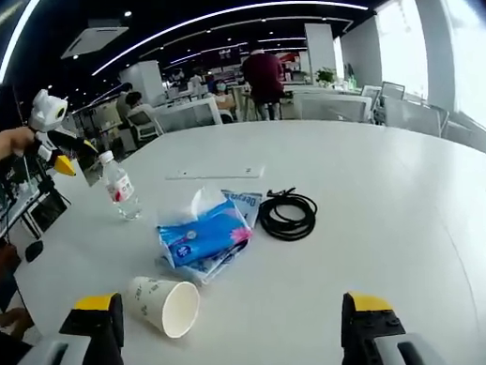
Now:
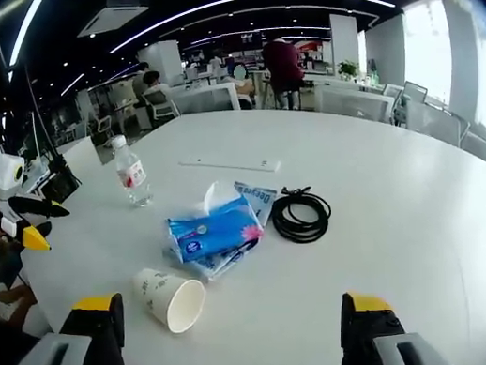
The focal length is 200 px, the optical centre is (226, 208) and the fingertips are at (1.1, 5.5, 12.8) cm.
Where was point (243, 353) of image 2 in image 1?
[242, 353]
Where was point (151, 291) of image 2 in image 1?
[144, 296]
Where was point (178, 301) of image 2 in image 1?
[172, 304]
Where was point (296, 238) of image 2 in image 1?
[285, 237]
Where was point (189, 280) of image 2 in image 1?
[181, 282]
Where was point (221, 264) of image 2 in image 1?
[213, 266]
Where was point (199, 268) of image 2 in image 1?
[191, 272]
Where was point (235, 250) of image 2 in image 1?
[226, 252]
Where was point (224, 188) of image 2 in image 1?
[211, 192]
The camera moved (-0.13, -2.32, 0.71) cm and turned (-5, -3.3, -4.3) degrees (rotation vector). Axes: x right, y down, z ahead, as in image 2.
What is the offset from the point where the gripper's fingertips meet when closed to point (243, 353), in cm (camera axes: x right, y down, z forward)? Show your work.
Same point in image 1: (242, 353)
Lens distortion: too large to triangulate
Depth ≈ 20.5 cm
Right of the camera ≈ 2.2 cm
Down from the camera ≈ 18.4 cm
From the fingertips = (right, down, depth) − fingertips = (2.2, 18.4, 20.5) − (1.1, 5.5, 12.8) = (1.1, 12.9, 7.7) cm
If I closed now, would that point be between the fingertips? no
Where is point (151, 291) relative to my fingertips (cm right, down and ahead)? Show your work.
Same point in image 1: (144, 296)
Lens distortion: large, but it has little effect on this depth
Corrected for the turn = (144, 296) rotated by (5, 3.3, 4.3) degrees = (154, 269)
Disparity in y = 269 − 291 = -22 px
Pixels from centre = 269 − 208 = 61 px
Depth = (focal length × move down − pixels from centre × move ahead) / disparity = (200 × (-2.32) − 61 × 0.71) / (-22) = (-464 − 43.31) / (-22) = -507.31 / (-22) = 23.1 cm
Right of the camera ≈ -9.8 cm
Down from the camera ≈ 10.7 cm
From the fingertips = (right, down, depth) − fingertips = (-9.8, 10.7, 23.1) − (1.1, 5.5, 12.8) = (-10.9, 5.2, 10.3) cm
If I closed now, would that point be between the fingertips? no
